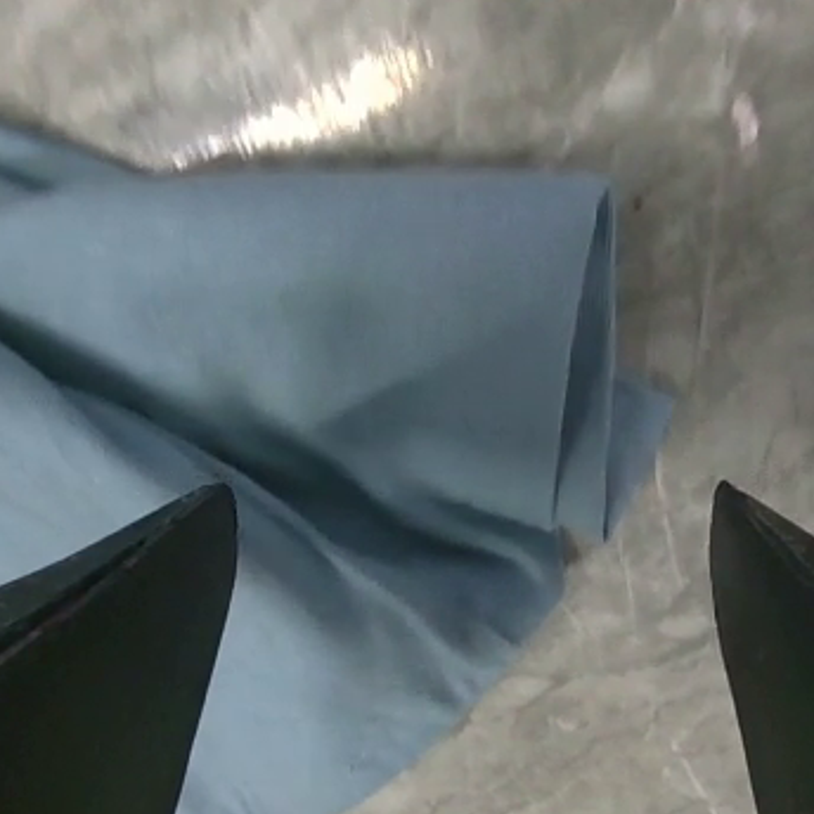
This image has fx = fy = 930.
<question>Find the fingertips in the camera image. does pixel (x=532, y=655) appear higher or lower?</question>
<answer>lower</answer>
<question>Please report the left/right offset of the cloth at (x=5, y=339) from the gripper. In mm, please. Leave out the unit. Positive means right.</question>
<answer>-83</answer>
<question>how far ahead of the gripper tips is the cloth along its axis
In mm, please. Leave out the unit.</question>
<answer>31</answer>
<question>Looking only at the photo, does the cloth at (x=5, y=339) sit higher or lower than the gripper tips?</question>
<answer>higher</answer>
